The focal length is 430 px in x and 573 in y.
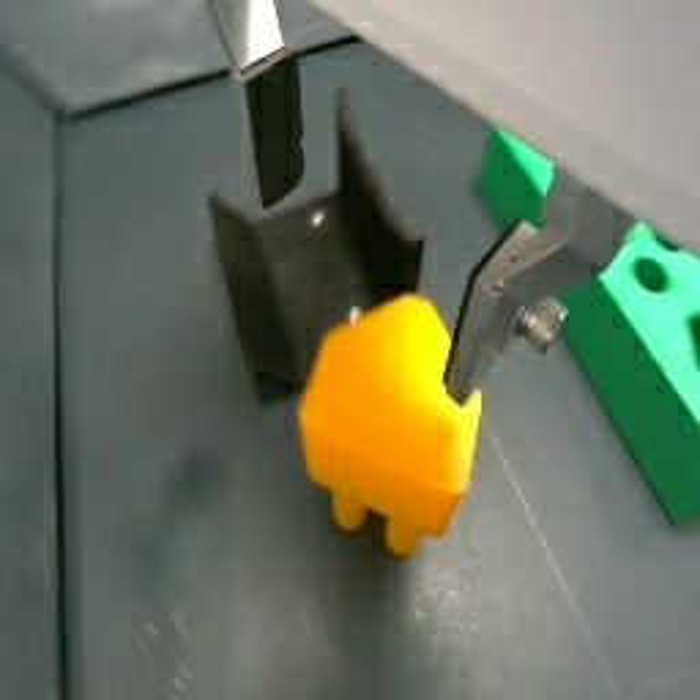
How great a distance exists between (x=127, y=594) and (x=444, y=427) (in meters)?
0.19

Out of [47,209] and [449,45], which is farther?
[47,209]

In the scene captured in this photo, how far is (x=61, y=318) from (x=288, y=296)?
0.545 feet

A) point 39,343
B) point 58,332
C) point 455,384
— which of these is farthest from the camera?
point 58,332

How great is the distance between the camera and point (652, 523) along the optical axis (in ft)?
0.78

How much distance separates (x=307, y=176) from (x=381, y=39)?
302mm

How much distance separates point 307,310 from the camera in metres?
0.30

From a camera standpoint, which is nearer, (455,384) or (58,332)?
(455,384)

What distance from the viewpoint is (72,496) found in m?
0.25

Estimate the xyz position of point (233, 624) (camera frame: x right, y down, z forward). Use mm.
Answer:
(-56, 107, 220)

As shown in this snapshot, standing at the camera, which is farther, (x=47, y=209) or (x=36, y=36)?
(x=36, y=36)

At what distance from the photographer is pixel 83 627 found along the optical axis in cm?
22.1

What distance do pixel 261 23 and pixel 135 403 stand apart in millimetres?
200

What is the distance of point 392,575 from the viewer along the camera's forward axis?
229mm

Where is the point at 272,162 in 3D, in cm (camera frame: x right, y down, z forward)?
(-2.8, -5.6, 17.1)

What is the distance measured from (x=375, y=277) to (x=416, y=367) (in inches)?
5.79

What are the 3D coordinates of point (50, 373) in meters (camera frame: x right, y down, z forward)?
(-0.188, 0.011, 0.273)

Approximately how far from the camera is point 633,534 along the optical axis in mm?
235

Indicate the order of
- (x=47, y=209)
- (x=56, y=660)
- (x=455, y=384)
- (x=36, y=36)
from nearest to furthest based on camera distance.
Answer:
1. (x=455, y=384)
2. (x=56, y=660)
3. (x=47, y=209)
4. (x=36, y=36)

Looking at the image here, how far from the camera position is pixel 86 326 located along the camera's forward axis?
0.995ft

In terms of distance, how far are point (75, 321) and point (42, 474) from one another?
0.10 meters

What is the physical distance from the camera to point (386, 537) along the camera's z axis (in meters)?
0.23

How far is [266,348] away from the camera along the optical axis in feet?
0.85
